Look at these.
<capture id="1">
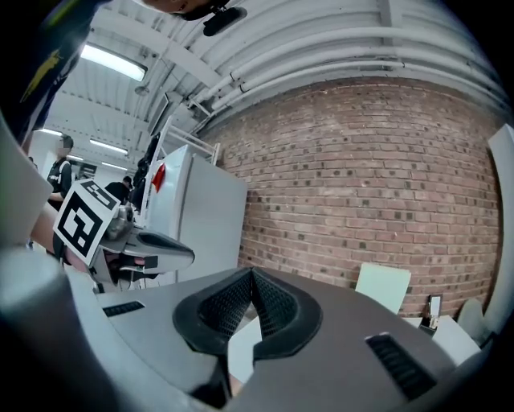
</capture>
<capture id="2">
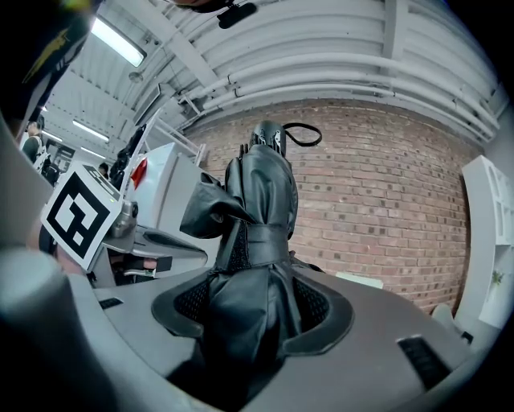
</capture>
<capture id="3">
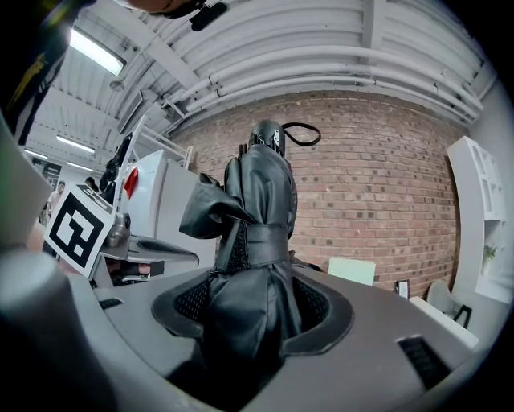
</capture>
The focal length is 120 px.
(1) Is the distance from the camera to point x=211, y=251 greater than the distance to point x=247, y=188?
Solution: Yes
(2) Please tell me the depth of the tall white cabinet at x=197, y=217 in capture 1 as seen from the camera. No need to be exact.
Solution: Approximately 56 cm
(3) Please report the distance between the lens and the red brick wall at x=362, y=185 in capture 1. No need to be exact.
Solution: Approximately 55 cm
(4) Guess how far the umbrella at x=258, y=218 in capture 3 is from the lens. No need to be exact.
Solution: Approximately 10 cm
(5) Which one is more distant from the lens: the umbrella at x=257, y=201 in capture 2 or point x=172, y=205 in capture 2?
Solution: Point x=172, y=205 in capture 2
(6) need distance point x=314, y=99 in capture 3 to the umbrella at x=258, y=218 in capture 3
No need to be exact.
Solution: Approximately 131 cm
